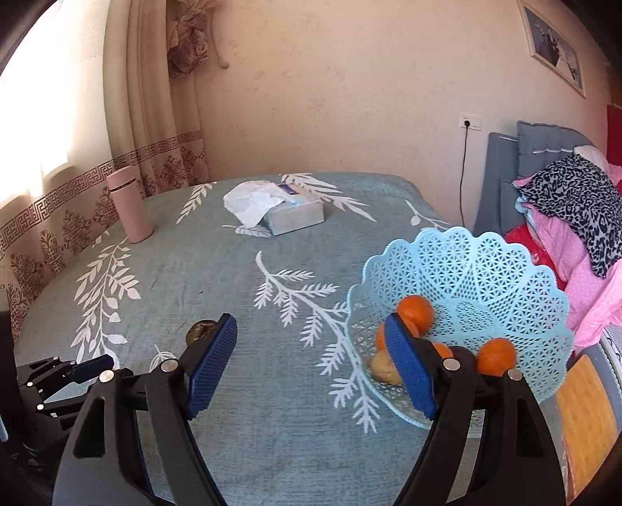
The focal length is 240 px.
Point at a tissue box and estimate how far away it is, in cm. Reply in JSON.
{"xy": [301, 213], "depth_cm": 38.1}
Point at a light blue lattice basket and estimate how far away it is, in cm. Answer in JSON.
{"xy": [484, 289], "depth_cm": 21.1}
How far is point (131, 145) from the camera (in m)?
0.556
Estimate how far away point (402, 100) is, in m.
1.006
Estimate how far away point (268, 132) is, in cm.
111.5
